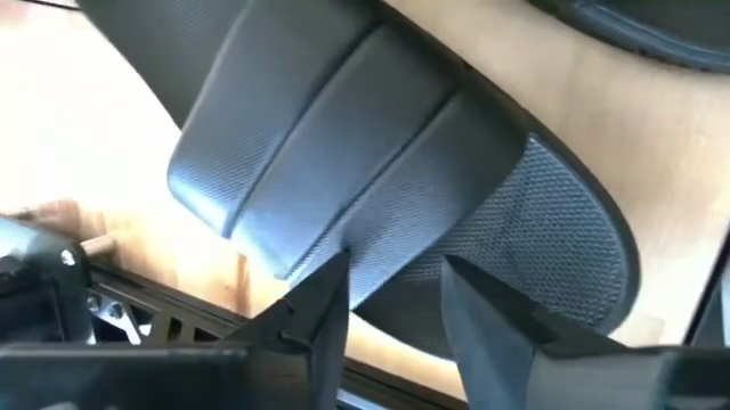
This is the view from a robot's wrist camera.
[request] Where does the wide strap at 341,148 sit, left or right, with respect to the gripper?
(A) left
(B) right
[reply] (A)
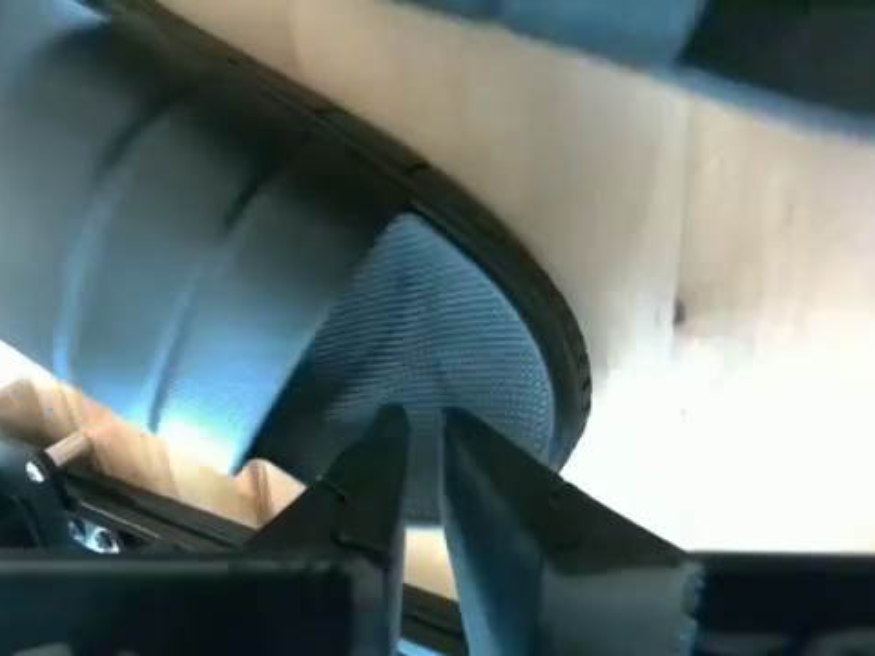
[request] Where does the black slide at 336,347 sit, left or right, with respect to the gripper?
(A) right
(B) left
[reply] (B)
